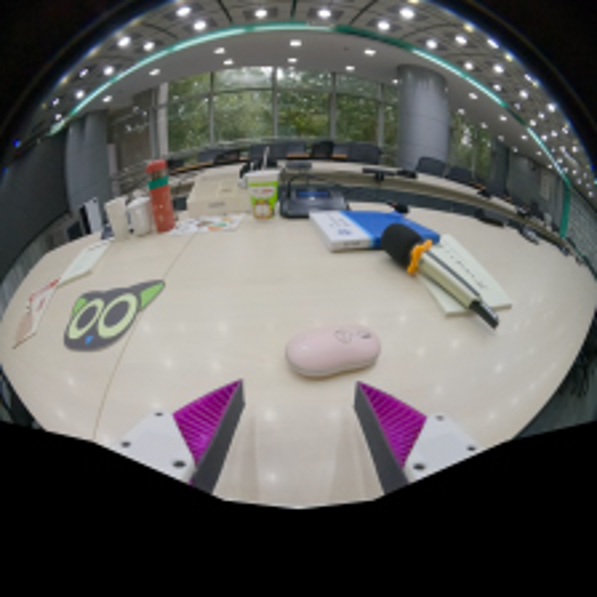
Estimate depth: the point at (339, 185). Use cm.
160
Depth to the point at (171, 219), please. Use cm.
59
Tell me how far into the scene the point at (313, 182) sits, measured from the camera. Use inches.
64
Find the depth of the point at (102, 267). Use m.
0.44
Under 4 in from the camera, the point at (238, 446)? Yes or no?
no
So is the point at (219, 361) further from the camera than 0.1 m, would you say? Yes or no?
yes
